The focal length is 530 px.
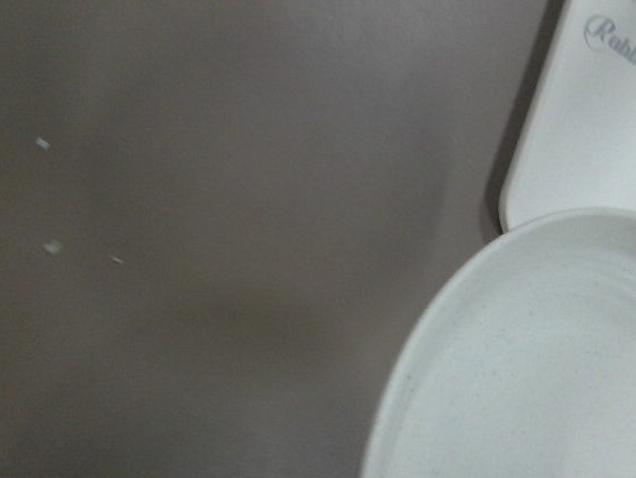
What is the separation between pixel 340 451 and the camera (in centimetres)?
30.3

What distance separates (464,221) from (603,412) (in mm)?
160

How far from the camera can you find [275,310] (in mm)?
285

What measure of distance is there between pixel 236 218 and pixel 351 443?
0.480 ft

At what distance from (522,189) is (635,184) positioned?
0.11 meters

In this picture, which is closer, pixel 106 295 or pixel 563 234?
pixel 563 234

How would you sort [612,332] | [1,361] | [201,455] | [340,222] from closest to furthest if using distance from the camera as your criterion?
[612,332] → [1,361] → [201,455] → [340,222]

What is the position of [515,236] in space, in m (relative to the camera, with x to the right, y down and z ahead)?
(0.065, -0.001, 0.176)

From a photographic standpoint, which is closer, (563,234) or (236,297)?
(563,234)

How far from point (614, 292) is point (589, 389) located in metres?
0.04

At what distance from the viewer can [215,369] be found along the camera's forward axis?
27.2 centimetres

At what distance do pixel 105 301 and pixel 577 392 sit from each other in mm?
205

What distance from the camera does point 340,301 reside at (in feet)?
0.99

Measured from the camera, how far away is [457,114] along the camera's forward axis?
329 mm

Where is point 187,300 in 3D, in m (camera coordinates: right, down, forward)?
(-0.065, 0.031, 0.266)

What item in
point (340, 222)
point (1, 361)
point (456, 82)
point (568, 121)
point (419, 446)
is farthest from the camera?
point (568, 121)

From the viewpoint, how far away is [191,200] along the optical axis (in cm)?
26.5

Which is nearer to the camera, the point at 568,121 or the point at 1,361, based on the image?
the point at 1,361

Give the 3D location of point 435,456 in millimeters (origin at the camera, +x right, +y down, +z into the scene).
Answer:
(38, 71, 170)

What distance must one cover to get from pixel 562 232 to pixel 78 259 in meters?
0.20

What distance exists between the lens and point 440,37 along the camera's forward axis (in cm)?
32.3

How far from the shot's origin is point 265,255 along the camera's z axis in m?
0.28

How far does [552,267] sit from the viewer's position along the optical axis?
0.609 feet
